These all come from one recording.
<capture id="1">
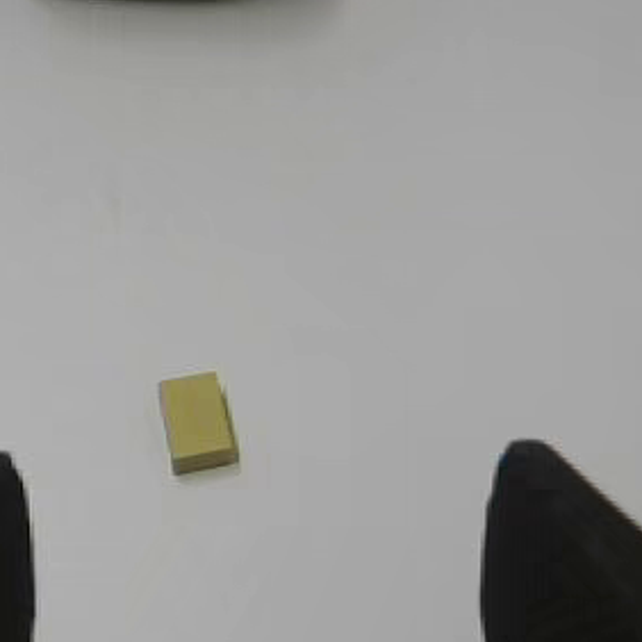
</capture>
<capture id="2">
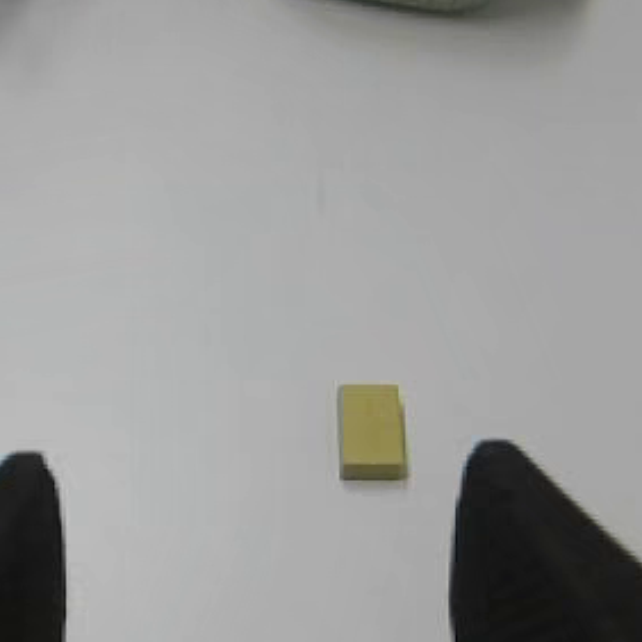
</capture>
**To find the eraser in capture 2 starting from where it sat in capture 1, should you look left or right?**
right

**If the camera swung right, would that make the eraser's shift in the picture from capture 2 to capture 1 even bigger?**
yes

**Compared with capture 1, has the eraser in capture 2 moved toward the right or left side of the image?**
right

